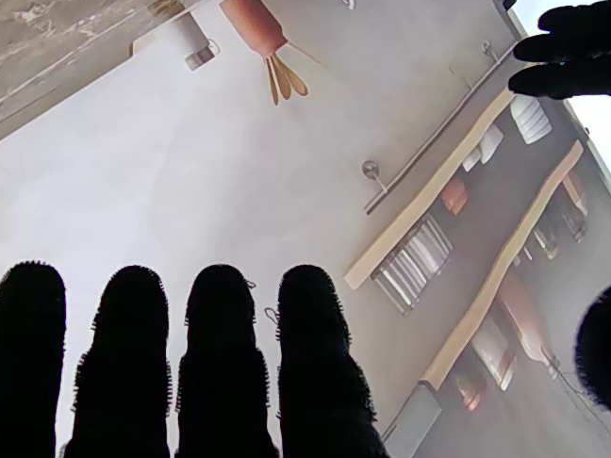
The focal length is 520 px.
Compute the norm of the vector from the spot at pixel (83,111) to the spot at pixel (322,226). Measure in centimetres. Digits only.
=> 36.3
closest to cam between the spot at pixel (322,226) and the spot at pixel (83,111)?
=> spot at pixel (83,111)
From where this photo was taken, how far away is the spot at pixel (585,434), in centimetres? Digits only.
=> 100.6
Depth of the spot at pixel (310,168) from the viewer, in centimetres? Digits only.
=> 77.2
Quick one: the spot at pixel (11,32) nearer the lens than the spot at pixel (328,155)?
=> yes
Find the depth of the spot at pixel (600,43). Measure in centimetres. Digits only.
=> 37.9
Estimate how far the spot at pixel (328,155) lies from the spot at pixel (11,32) in the physical scene. Measure in centimetres. Digits only.
=> 52.5
